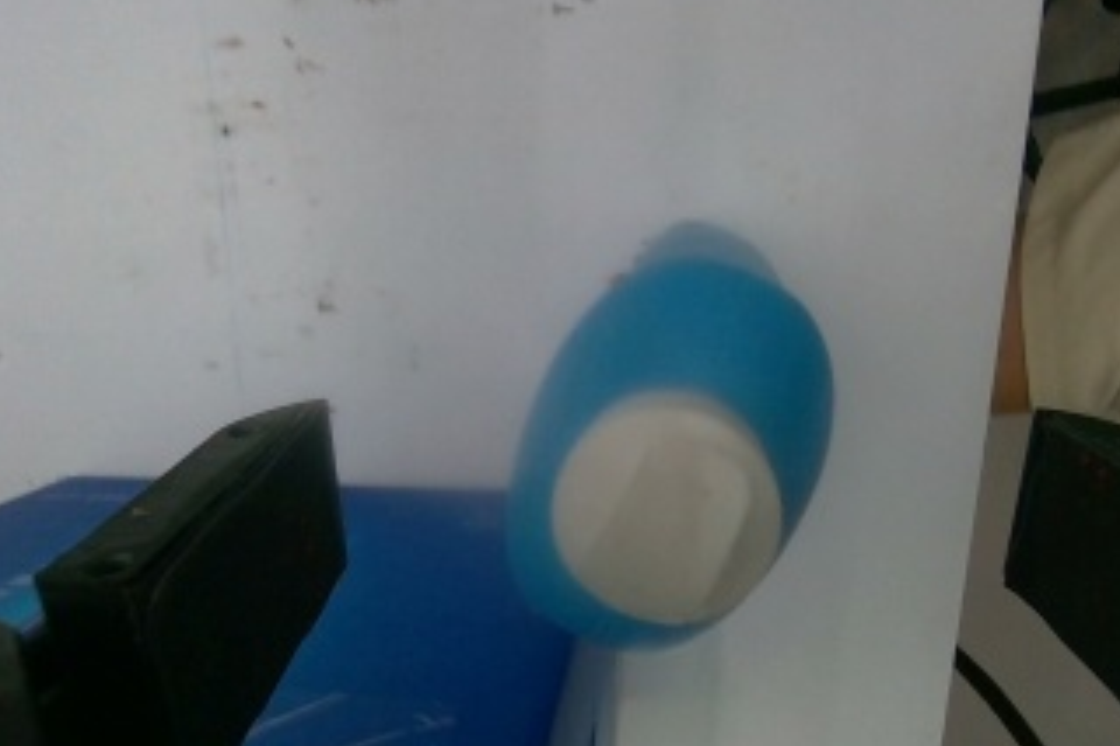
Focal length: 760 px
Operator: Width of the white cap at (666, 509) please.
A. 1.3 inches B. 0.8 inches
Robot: A
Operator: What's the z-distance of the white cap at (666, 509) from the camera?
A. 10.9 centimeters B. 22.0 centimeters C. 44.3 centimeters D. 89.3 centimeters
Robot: A
